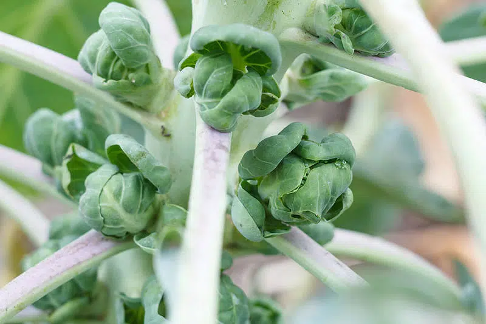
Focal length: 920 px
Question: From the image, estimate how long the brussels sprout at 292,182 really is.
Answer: Looks like 4.6 cm.

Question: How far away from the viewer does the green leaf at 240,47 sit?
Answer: 28.4 cm or so.

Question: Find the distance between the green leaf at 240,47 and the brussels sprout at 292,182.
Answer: Around 4.7 cm, point to point.

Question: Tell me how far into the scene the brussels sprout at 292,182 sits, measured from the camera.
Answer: I'd say 29.8 cm.

